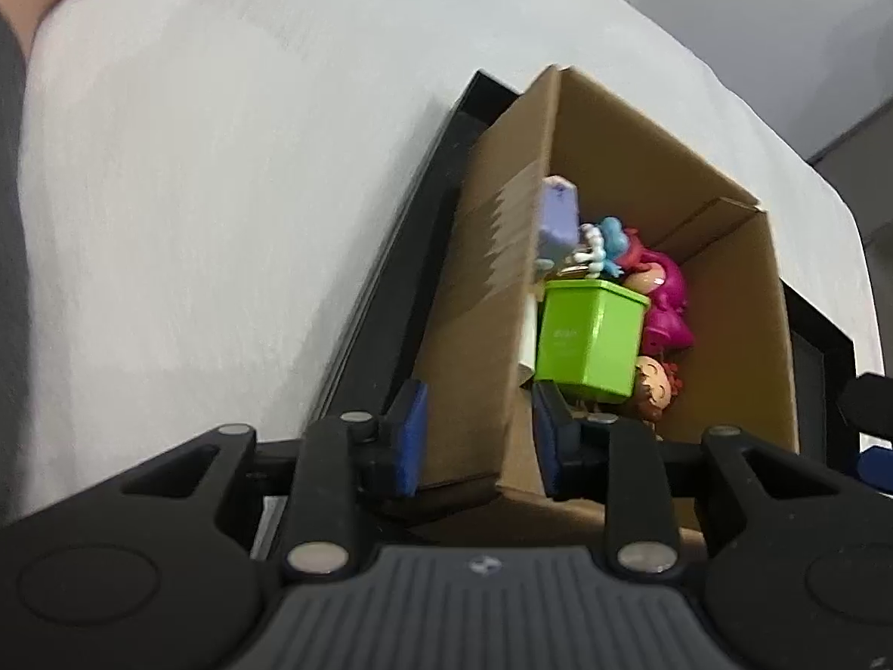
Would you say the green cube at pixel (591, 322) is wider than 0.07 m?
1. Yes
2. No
2
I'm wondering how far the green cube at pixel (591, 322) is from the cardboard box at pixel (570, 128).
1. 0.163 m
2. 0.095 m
2
